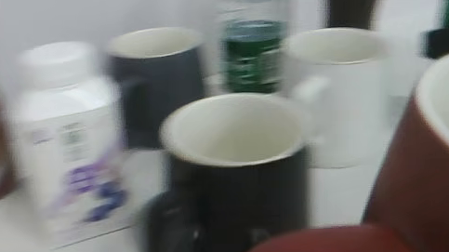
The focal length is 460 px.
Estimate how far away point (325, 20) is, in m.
0.455
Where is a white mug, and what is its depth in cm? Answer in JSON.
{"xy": [336, 65], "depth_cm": 32.4}
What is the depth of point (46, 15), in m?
0.413
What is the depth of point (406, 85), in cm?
48.7
